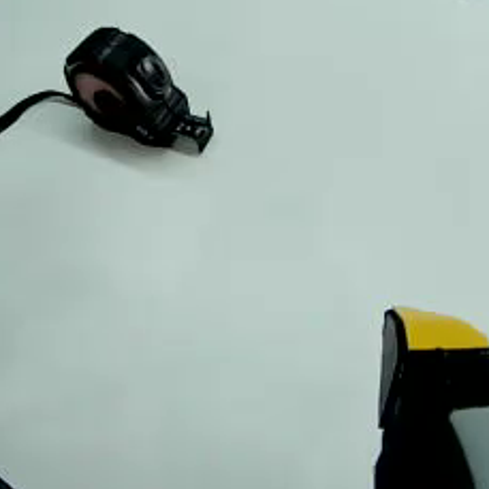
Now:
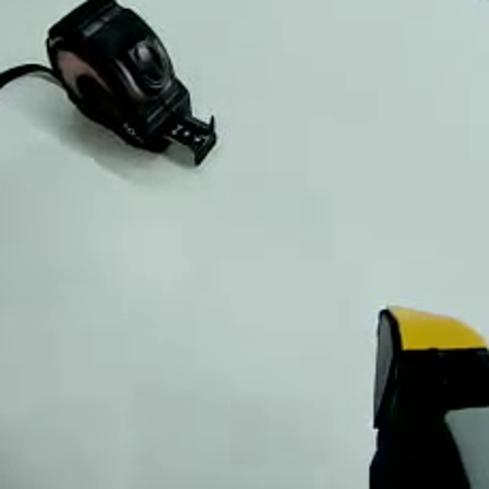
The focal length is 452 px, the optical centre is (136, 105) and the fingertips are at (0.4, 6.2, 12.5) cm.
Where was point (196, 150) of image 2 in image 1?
[198, 141]
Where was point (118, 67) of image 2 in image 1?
[129, 80]
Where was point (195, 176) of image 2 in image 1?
[199, 163]
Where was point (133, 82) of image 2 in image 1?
[142, 91]
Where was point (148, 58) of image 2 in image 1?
[152, 71]
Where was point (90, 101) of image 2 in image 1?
[106, 112]
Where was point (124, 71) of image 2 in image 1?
[134, 83]
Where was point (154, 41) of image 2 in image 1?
[155, 57]
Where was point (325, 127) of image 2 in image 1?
[302, 111]
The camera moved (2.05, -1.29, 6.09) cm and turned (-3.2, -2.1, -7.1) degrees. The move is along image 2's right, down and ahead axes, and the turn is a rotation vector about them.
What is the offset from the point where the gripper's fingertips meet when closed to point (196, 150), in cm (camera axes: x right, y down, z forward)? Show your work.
Same point in image 1: (198, 141)
Lens distortion: small
Without the rotation = (198, 141) rotated by (3.2, 2.1, 7.1) degrees = (211, 124)
Disparity in y = 124 - 150 = -26 px
Pixels from centre = 124 - 105 = 19 px
Depth = (focal length * move down - pixels from centre * move ahead) / disparity = (452 * (-1.29) - 19 * 6.09) / (-26) = (-583.08 - 115.71) / (-26) = -698.79 / (-26) = 26.9 cm
Right of the camera = (x - centre x) * depth / focal length = (196 - 136) * 26.9 / 452 = 3.6 cm
Down from the camera = (y - centre y) * depth / focal length = (150 - 105) * 26.9 / 452 = 2.7 cm
Offset = (right, down, depth) - fingertips = (3.6, 2.7, 26.9) - (0.4, 6.2, 12.5) = (3.2, -3.5, 14.4) cm
Between the fingers? no
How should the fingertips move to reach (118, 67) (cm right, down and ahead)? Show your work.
Same point in image 1: (129, 80)
Lens distortion: small
Without the rotation = (129, 80) rotated by (3.2, 2.1, 7.1) degrees = (150, 55)
Disparity in x = 150 - 118 = 32 px
Pixels from centre = 150 - 136 = 14 px
Depth = (focal length * move right - pixels from centre * move ahead) / disparity = (452 * 2.05 - 14 * 6.09) / 32 = (926.6 - 85.26) / 32 = 841.34 / 32 = 26.3 cm
Right of the camera = (x - centre x) * depth / focal length = (118 - 136) * 26.3 / 452 = -1.0 cm
Down from the camera = (y - centre y) * depth / focal length = (67 - 105) * 26.3 / 452 = -2.2 cm
Offset = (right, down, depth) - fingertips = (-1.0, -2.2, 26.3) - (0.4, 6.2, 12.5) = (-1.4, -8.4, 13.8) cm
Between the fingers? no
